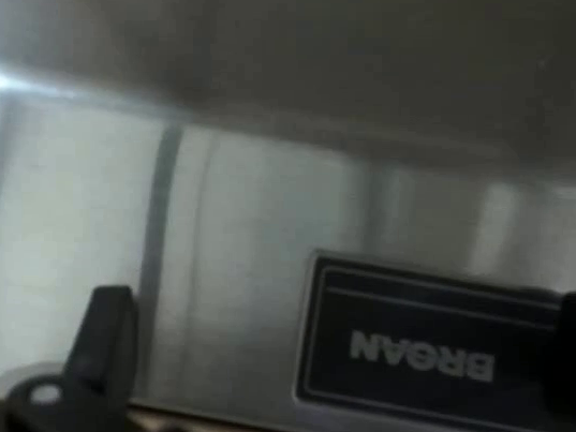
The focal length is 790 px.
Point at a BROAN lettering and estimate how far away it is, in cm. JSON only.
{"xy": [429, 356], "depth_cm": 16.0}
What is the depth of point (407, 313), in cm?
16.1
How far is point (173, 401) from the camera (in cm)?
15.9
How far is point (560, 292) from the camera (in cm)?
16.2
